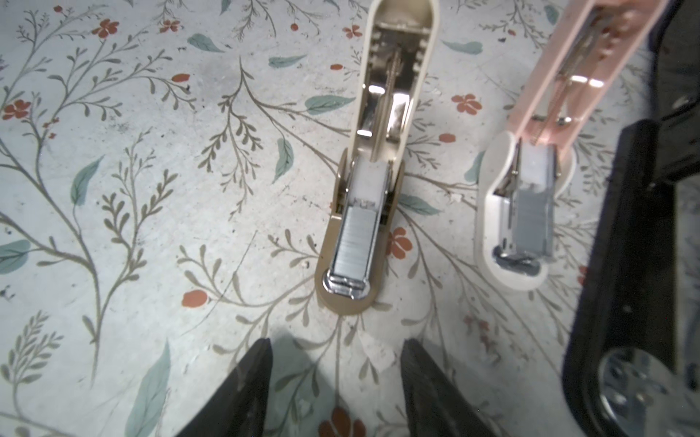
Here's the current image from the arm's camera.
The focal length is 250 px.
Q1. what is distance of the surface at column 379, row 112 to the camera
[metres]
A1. Approximately 0.098m

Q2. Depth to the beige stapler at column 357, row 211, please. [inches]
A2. Approximately 4.0in

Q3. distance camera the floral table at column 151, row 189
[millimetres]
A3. Approximately 128mm

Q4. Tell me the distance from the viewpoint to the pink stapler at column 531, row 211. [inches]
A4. Approximately 4.0in

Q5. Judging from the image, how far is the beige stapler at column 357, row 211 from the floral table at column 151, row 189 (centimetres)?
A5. Approximately 10.8cm

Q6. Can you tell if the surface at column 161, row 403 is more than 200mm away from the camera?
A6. No

